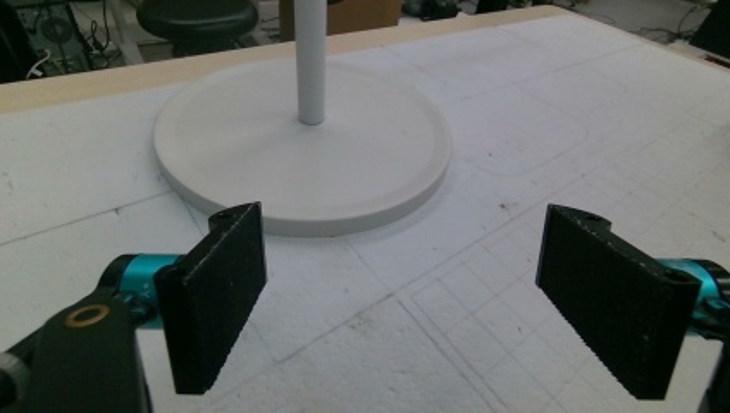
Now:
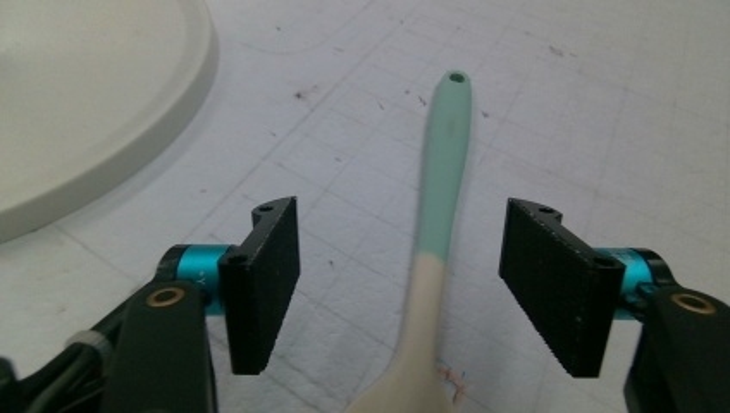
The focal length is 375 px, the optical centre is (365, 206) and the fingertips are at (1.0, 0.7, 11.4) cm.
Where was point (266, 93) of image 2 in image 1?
[479, 197]
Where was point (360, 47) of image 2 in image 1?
[550, 185]
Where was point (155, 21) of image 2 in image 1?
[415, 129]
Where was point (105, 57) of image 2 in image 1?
[383, 144]
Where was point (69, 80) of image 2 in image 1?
[361, 152]
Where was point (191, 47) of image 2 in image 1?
[438, 153]
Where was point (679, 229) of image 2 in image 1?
out of view
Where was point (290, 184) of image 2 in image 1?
[493, 265]
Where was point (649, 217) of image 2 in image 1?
out of view
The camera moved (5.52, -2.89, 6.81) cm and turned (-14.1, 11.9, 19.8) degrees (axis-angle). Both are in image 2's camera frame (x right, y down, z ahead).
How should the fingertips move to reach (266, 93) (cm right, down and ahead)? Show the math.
Same point in image 1: (479, 197)
Lens distortion: small
Without the rotation = (479, 197) rotated by (14.1, -11.9, -19.8) degrees = (377, 80)
Disparity in x = 377 − 266 = 111 px
Pixels from centre = 377 − 365 = 12 px
Depth = (focal length × move right − pixels from centre × move ahead) ÷ disparity = (375 × 5.52 − 12 × 6.81) ÷ 111 = (2070 − 81.72) ÷ 111 = 1988.28 ÷ 111 = 17.9 cm
Right of the camera = (x − centre x) × depth ÷ focal length = (266 − 365) × 17.9 ÷ 375 = -4.7 cm
Down from the camera = (y − centre y) × depth ÷ focal length = (93 − 206) × 17.9 ÷ 375 = -5.4 cm
Offset = (right, down, depth) − fingertips = (-4.7, -5.4, 17.9) − (1.0, 0.7, 11.4) = (-5.7, -6.1, 6.5) cm
Between the fingers? no
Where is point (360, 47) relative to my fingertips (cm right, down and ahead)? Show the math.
Same point in image 1: (550, 185)
Lens distortion: small
Without the rotation = (550, 185) rotated by (14.1, -11.9, -19.8) degrees = (437, 47)
Disparity in x = 437 − 360 = 77 px
Pixels from centre = 437 − 365 = 72 px
Depth = (focal length × move right − pixels from centre × move ahead) ÷ disparity = (375 × 5.52 − 72 × 6.81) ÷ 77 = (2070 − 490.32) ÷ 77 = 1579.68 ÷ 77 = 20.5 cm
Right of the camera = (x − centre x) × depth ÷ focal length = (360 − 365) × 20.5 ÷ 375 = -0.3 cm
Down from the camera = (y − centre y) × depth ÷ focal length = (47 − 206) × 20.5 ÷ 375 = -8.7 cm
Offset = (right, down, depth) − fingertips = (-0.3, -8.7, 20.5) − (1.0, 0.7, 11.4) = (-1.3, -9.4, 9.1) cm
Between the fingers? no
